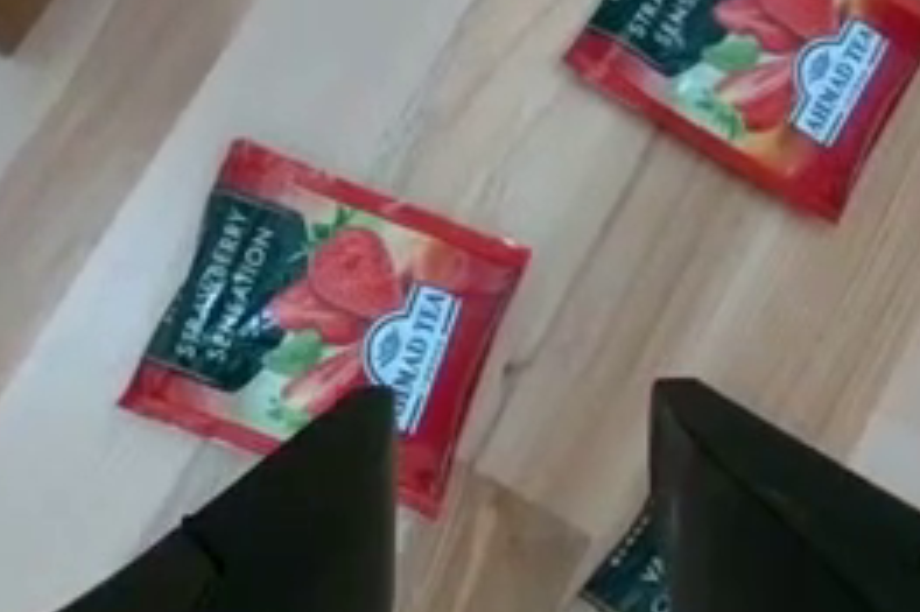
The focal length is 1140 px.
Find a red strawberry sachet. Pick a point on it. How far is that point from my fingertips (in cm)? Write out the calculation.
Where the fingertips would meet: at (531, 440), depth: about 11.0 cm
Red strawberry sachet: at (344, 295), depth: about 25.6 cm
Forward = object depth - fingertip depth = 25.6 - 11.0 = 14.6 cm
Right of the fingertips: about -2.9 cm
Down from the fingertips: about -0.7 cm
Straight-line distance = sqrt(forward^2 + right^2 + down^2) = sqrt(14.6^2 + (-2.9)^2 + (-0.7)^2) = 14.9 cm
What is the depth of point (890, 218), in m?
0.273
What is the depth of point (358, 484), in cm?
8.4
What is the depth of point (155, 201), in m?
0.261
